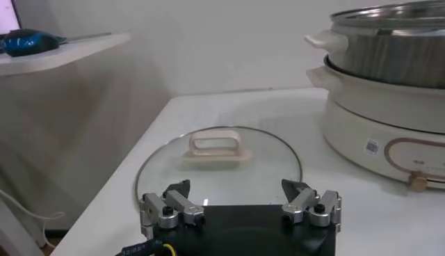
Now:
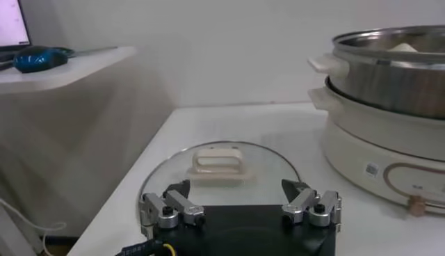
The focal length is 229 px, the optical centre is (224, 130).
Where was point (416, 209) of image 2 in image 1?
[418, 185]
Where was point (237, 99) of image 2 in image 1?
[235, 85]
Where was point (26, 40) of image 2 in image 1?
[17, 28]
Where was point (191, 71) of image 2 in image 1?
[187, 57]
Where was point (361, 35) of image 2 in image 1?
[360, 12]
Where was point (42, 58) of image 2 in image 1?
[32, 41]
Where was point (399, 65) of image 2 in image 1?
[401, 34]
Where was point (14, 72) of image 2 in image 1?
[4, 56]
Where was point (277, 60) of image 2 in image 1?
[275, 45]
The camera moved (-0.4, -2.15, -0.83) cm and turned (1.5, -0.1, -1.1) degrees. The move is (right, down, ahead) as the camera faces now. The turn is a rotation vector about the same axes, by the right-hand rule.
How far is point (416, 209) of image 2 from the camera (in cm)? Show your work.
Same point in image 1: (418, 185)
Lens distortion: small
With the camera's turn undone = (418, 185) rotated by (-1.5, 0.1, 1.1) degrees = (419, 195)
Disparity in y = 195 - 209 = -14 px
Pixels from centre = 195 - 130 = 65 px
Depth = (focal length * move down - pixels from centre * move ahead) / disparity = (229 * (-2.15) - 65 * (-0.83)) / (-14) = (-492.35 - (-53.95)) / (-14) = -438.4 / (-14) = 31.3 cm
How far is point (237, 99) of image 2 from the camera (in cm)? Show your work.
Same point in image 1: (235, 85)
Lens distortion: small
With the camera's turn undone = (235, 85) rotated by (-1.5, 0.1, 1.1) degrees = (236, 91)
Disparity in y = 91 - 99 = -8 px, too small to triangulate
Estimated depth ~ 73.5 cm
